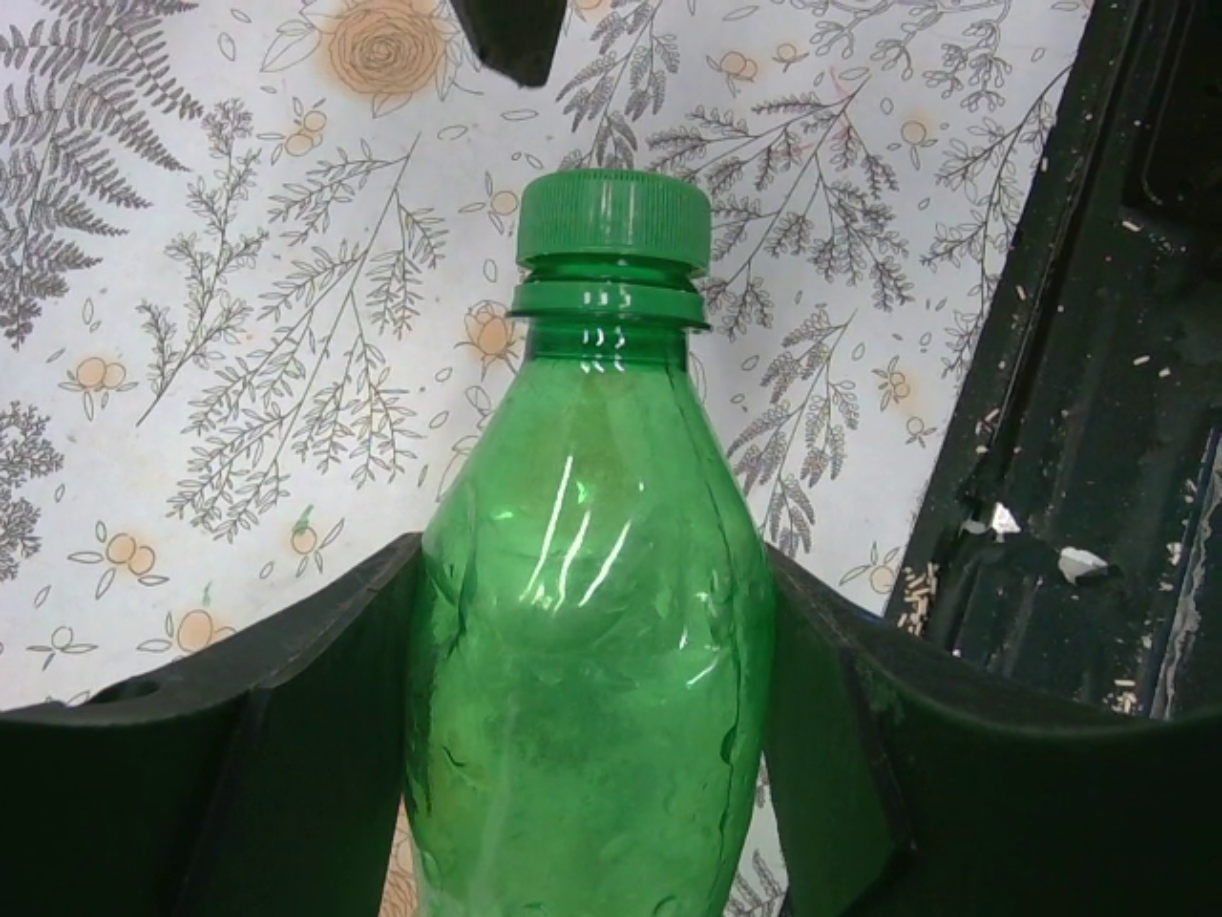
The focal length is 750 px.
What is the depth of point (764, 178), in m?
0.262
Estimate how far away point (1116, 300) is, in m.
0.258
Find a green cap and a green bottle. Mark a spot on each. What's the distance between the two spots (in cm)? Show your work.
Green cap: at (583, 211), depth ≈ 10.6 cm
Green bottle: at (592, 629), depth ≈ 9.7 cm
Offset in the image plane ≈ 5.7 cm
Depth offset = 10.6 - 9.7 = 0.9 cm
Distance = √(offset in the image plane² + depth offset²) = √(5.7² + 0.9²) = 5.8 cm
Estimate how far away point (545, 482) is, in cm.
10.3
